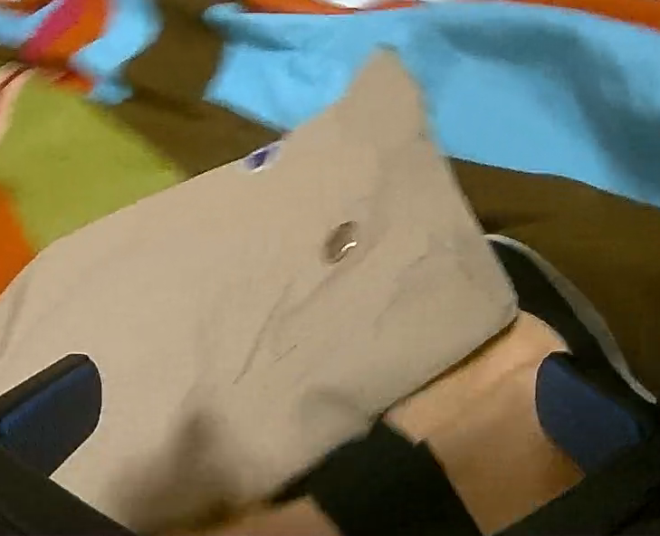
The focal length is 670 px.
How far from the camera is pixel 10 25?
0.511m

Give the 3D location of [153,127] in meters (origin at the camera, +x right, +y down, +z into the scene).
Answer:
(-0.085, -0.067, 0.312)

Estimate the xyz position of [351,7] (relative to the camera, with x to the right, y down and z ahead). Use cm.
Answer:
(0.9, -10.8, 26.6)

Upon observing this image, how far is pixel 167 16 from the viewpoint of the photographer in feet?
1.131

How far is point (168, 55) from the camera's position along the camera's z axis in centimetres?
33.1

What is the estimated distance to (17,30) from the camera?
0.476 metres

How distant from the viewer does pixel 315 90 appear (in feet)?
0.851

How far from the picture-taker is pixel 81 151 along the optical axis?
328 mm

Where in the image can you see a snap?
(340, 244)

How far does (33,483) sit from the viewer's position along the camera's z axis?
0.228 ft

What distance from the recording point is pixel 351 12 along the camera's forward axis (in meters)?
0.260
